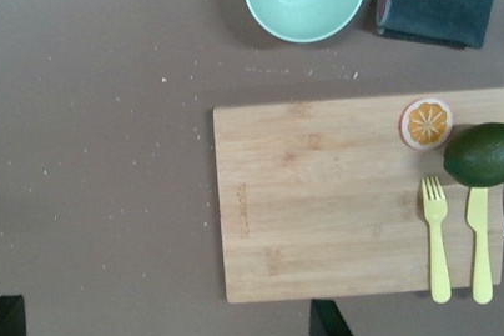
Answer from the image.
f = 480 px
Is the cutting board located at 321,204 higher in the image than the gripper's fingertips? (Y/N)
Y.
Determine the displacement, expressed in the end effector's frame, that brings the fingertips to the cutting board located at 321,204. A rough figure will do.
Right by 15 centimeters, down by 6 centimeters, forward by 38 centimeters.
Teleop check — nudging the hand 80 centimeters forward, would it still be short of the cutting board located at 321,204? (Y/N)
N.
